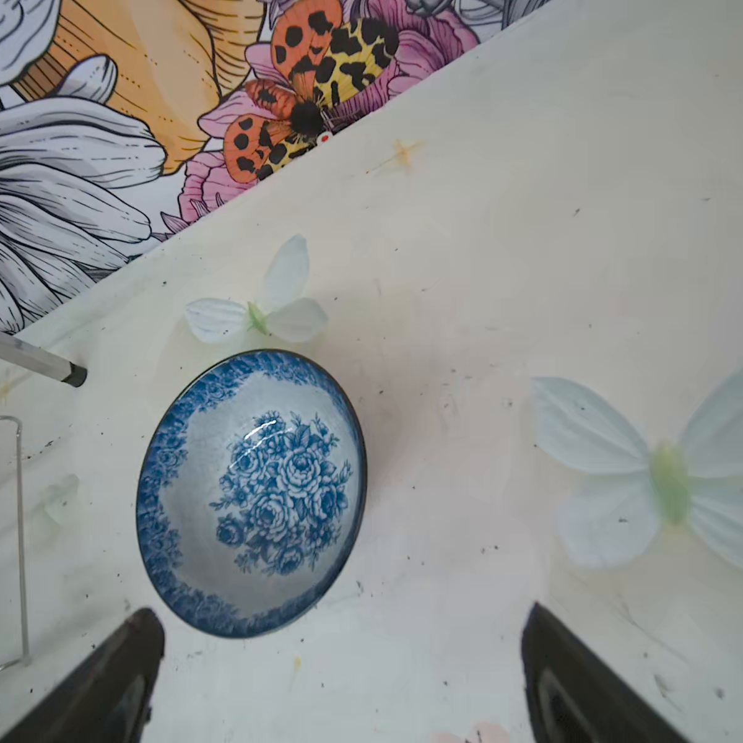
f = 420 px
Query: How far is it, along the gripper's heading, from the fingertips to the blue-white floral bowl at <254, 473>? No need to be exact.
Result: 5 in
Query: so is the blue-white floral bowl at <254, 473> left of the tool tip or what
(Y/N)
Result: Y
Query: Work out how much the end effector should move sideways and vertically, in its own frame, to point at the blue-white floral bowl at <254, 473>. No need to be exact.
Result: left 2 in and down 2 in
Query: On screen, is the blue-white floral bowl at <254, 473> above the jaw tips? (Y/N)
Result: Y
